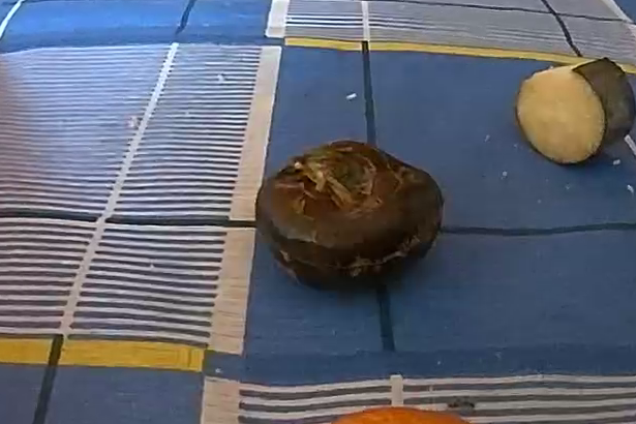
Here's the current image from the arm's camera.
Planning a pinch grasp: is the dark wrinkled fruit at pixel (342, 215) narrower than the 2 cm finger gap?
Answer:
No.
